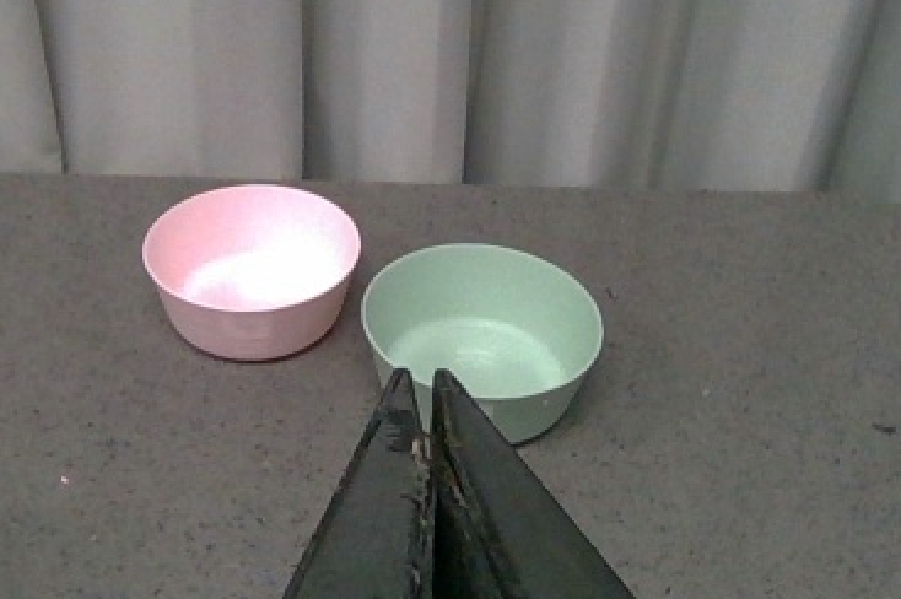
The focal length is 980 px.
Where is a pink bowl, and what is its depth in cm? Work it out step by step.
Position in the image: (251, 263)
Endpoints: (148, 272), (349, 272)
Span in pixels = 349 − 148 = 201 px
Real span ≈ 11.2 cm
Distance from the camera = focal length × real span ÷ span in pixels = 980 × 11.2 ÷ 201 = 54.6 cm
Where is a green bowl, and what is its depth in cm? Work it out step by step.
Position in the image: (487, 313)
Endpoints: (363, 312), (590, 363)
Span in pixels = √((590 − 363)² + (363 − 312)²) = 233 px
Real span ≈ 11.6 cm
Distance from the camera = focal length × real span ÷ span in pixels = 980 × 11.6 ÷ 233 = 48.8 cm
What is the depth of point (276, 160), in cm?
69.4
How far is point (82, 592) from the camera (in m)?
0.402
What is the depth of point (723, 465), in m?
0.464
